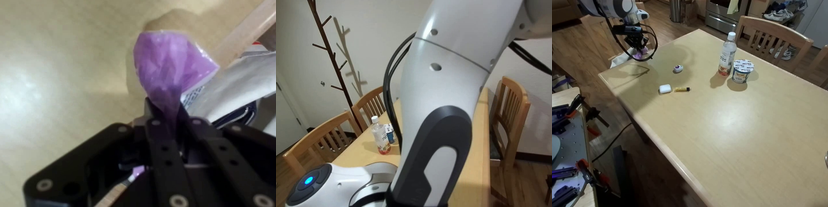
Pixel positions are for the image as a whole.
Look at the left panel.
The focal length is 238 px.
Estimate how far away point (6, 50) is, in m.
0.176
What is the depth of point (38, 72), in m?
0.183
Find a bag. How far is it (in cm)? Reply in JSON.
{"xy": [265, 72], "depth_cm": 28.4}
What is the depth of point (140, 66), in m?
0.153
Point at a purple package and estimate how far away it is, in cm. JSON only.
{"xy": [163, 58], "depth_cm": 14.4}
